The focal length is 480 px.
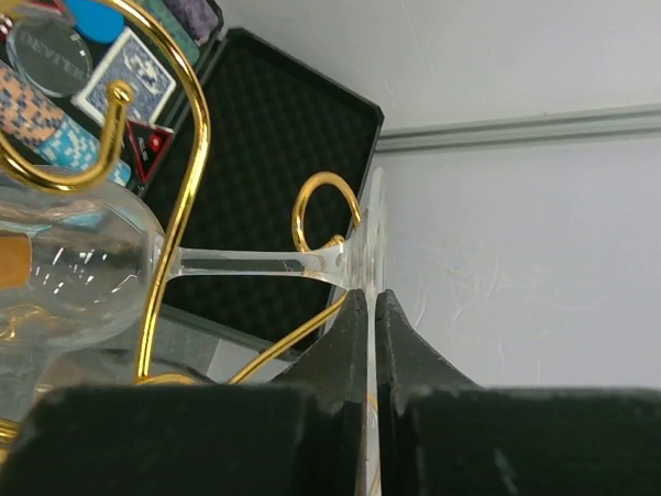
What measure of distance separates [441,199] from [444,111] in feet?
0.41

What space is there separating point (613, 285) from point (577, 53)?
0.27 metres

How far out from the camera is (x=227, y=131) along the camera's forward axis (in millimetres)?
524

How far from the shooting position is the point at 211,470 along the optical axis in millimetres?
32

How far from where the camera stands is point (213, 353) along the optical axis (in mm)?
615

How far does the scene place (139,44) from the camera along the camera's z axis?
1.456ft

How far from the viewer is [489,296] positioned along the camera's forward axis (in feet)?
1.76

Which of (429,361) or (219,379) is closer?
(429,361)

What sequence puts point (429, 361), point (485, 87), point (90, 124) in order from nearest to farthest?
1. point (429, 361)
2. point (90, 124)
3. point (485, 87)

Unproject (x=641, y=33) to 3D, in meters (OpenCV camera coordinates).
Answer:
(0.333, -0.230, 0.472)

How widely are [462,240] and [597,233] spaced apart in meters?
0.16

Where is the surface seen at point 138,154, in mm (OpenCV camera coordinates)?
(-168, -83, 437)

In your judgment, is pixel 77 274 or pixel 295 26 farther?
pixel 295 26

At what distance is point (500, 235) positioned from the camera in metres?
0.57

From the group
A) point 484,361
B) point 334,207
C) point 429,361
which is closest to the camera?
point 429,361

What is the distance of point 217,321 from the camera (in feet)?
1.50

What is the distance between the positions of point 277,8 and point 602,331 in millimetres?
523

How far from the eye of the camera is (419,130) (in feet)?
2.26

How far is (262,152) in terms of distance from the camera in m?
0.54

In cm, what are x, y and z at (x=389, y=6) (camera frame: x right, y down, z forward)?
(6.9, -27.7, 53.6)

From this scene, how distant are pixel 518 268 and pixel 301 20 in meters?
0.40

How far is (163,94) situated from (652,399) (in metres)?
0.50

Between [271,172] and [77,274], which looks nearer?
[77,274]
